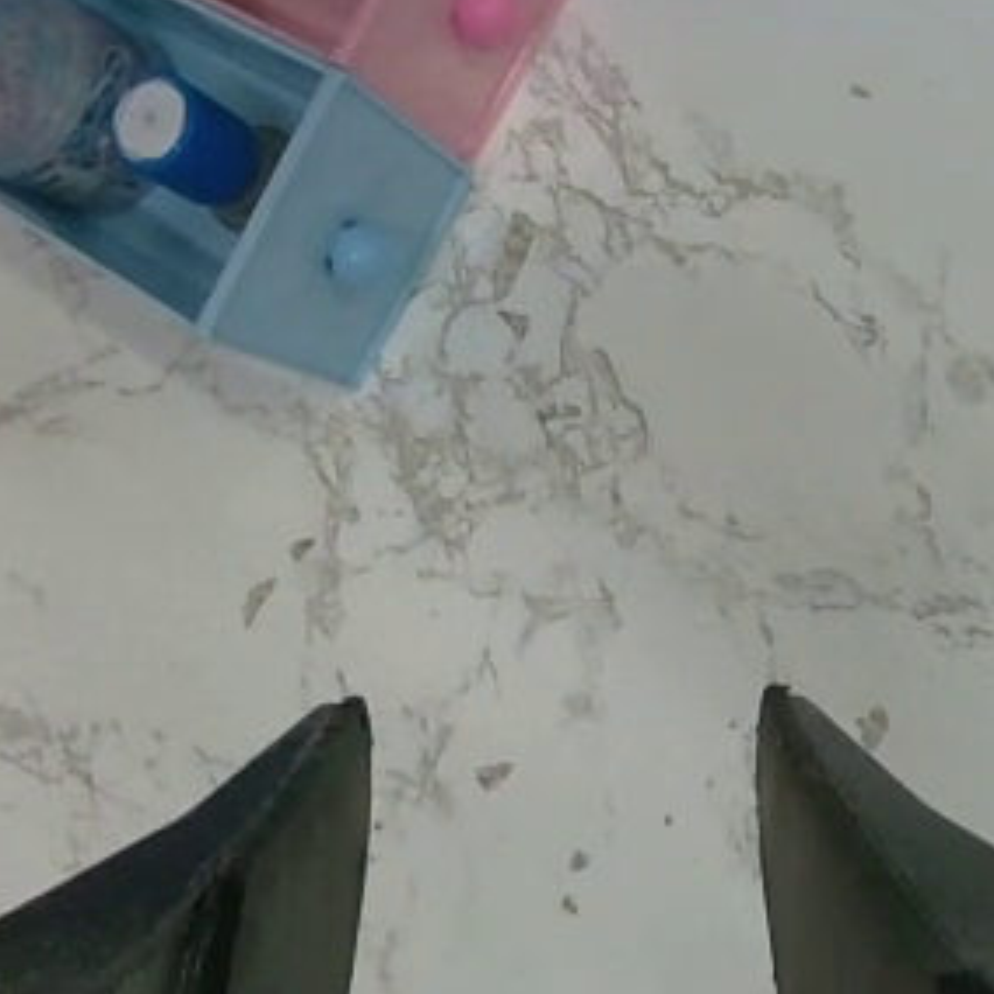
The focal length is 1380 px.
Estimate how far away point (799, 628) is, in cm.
35.7
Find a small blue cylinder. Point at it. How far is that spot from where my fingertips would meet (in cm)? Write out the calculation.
Where the fingertips would meet: pixel (557, 726), depth ≈ 14.9 cm
Small blue cylinder: pixel (190, 145), depth ≈ 35.9 cm
Ahead = object depth - fingertip depth = 35.9 - 14.9 = 21.0 cm
Right of the fingertips ≈ -9.9 cm
Down from the fingertips ≈ -12.6 cm
Distance = √(ahead² + right² + down²) = √(21.0² + (-9.9)² + (-12.6)²) = 26.4 cm
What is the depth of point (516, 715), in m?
0.380
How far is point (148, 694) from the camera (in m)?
0.420
